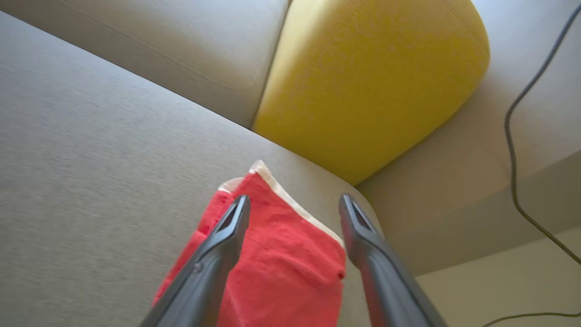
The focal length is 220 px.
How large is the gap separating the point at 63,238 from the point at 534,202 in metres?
0.596

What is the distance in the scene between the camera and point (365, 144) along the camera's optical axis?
0.462 meters

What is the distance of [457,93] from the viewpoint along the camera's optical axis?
1.194 feet

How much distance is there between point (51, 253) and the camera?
0.167 m

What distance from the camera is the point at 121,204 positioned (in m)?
0.217

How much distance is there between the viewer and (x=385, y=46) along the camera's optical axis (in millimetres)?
357

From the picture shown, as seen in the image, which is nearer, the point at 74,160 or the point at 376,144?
the point at 74,160

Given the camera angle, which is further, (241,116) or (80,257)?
(241,116)

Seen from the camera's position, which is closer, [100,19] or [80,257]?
[80,257]

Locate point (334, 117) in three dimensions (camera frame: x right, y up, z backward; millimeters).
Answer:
(85, 126, -441)

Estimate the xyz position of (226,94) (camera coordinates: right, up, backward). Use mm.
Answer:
(-140, 190, -485)

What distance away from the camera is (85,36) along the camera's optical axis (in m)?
0.399

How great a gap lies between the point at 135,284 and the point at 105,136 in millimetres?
179

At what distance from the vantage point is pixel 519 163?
1.132ft

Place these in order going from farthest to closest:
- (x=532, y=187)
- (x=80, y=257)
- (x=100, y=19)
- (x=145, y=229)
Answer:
(x=100, y=19)
(x=532, y=187)
(x=145, y=229)
(x=80, y=257)

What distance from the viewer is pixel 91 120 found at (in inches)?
10.17

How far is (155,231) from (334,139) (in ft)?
1.180

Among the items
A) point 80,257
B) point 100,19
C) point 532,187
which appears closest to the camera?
point 80,257

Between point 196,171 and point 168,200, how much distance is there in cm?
5.5

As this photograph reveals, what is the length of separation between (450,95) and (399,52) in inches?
4.45

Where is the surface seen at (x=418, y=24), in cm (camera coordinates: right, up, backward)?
(19.7, 24.4, -33.7)

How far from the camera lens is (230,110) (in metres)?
0.489
